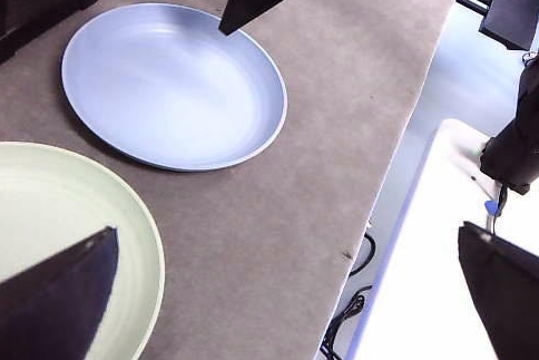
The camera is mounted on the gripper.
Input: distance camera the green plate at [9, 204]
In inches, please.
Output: I'd say 14.0 inches.
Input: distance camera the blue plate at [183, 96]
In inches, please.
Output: I'd say 18.7 inches.
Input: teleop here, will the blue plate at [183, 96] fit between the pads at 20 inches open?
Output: Yes.
